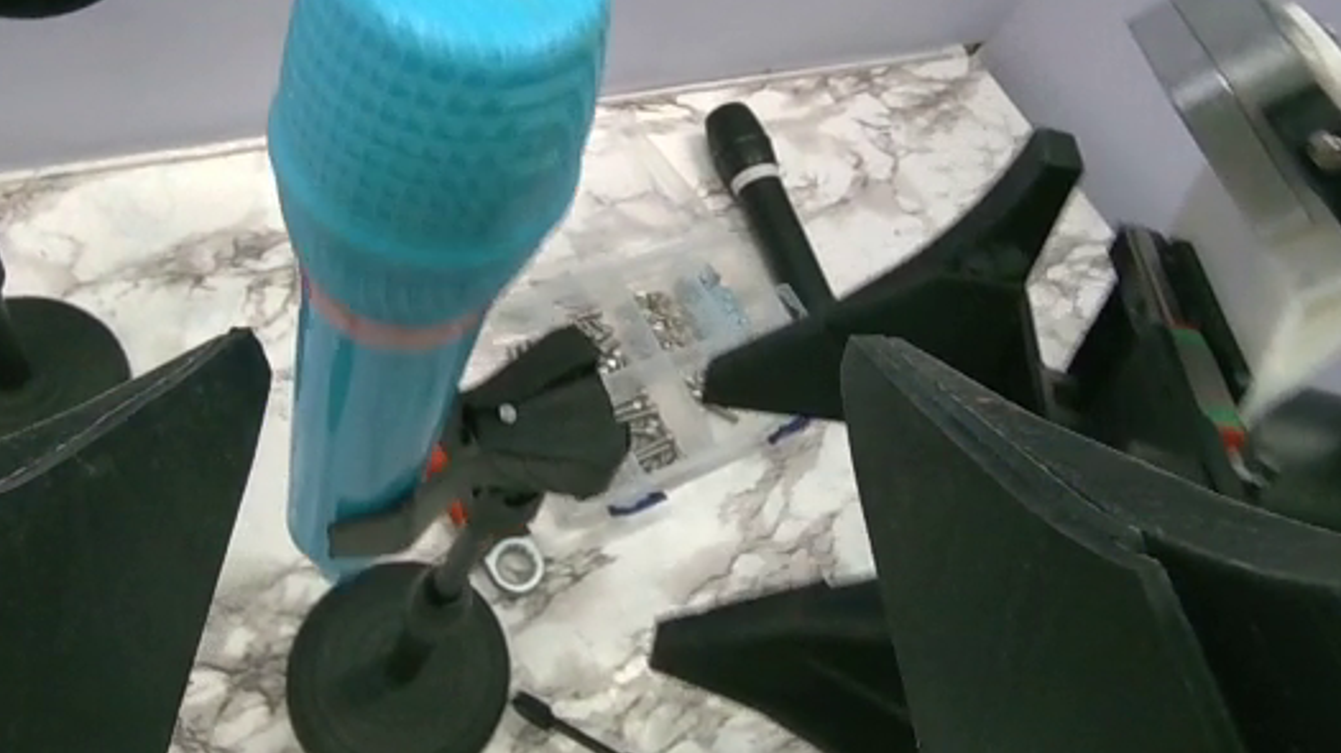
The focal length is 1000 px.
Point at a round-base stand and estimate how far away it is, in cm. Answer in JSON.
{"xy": [381, 731], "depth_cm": 46.9}
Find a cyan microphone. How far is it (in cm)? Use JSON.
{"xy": [445, 54], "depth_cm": 11.2}
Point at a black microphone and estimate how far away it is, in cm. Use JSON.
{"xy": [739, 144], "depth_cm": 74.3}
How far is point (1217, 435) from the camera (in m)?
0.173
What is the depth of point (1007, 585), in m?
0.092
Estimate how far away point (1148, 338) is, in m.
0.205
